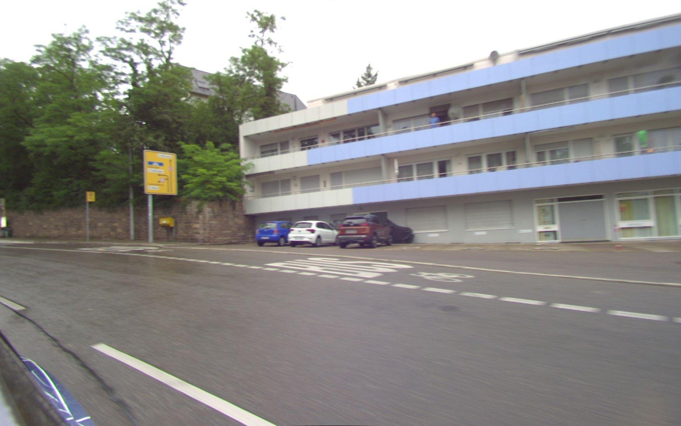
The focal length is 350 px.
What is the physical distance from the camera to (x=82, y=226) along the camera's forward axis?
87.9 feet

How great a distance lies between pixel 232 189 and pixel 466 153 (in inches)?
592

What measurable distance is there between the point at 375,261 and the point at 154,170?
16221 mm

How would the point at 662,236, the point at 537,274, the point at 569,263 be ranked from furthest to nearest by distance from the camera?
1. the point at 662,236
2. the point at 569,263
3. the point at 537,274

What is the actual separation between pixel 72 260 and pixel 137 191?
41.0 ft

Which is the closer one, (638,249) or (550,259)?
(550,259)

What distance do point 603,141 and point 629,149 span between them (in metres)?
1.16

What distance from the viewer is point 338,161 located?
74.5ft

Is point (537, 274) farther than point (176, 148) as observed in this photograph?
No

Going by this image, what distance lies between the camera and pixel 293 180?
2531 cm

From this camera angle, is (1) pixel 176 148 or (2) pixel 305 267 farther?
(1) pixel 176 148

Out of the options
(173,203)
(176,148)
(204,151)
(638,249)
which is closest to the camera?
(638,249)

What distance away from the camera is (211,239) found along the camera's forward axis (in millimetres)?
22152

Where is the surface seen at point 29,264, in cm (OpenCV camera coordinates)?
(-1038, 173, 1202)

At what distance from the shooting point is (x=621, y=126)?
17.5 metres

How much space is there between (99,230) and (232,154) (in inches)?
452

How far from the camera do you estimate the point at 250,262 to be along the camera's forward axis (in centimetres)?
1134

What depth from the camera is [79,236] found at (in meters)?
26.8

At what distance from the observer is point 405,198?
66.7 ft

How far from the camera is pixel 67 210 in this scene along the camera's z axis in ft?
90.8

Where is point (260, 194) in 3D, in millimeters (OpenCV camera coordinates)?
(-5629, -1290, 26630)

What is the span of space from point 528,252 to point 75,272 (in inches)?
551

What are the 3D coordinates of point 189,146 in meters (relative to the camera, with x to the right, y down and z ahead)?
(-9.32, -4.04, 22.65)
